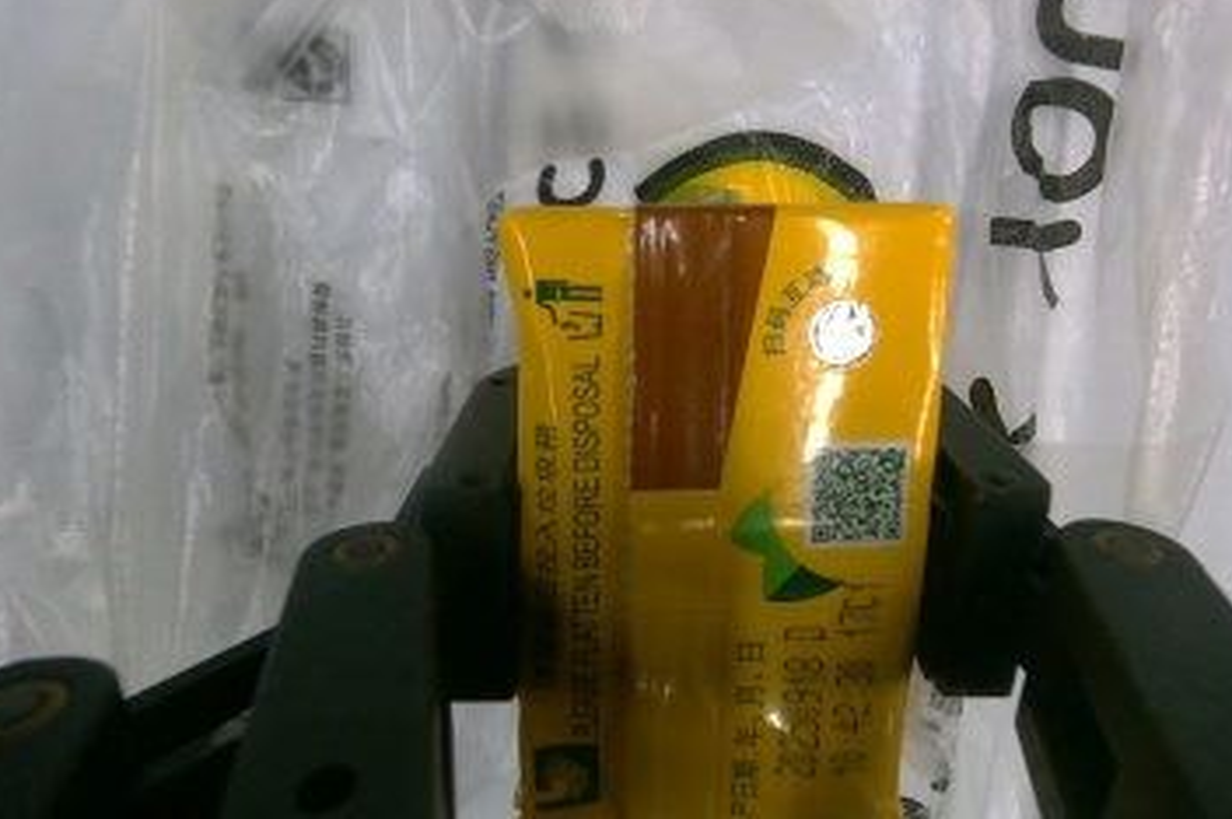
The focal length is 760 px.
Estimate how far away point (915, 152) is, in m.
0.169
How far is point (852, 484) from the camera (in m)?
0.073
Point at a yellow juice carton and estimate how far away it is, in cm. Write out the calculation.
Position in the image: (733, 505)
Endpoints: (523, 510), (929, 510)
Size in the image = 929 − 523 = 406 px
True size ≈ 4.0 cm
Distance from the camera = focal length × true size / size in the image = 760 × 4.0 / 406 = 7.5 cm
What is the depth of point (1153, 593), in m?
0.064
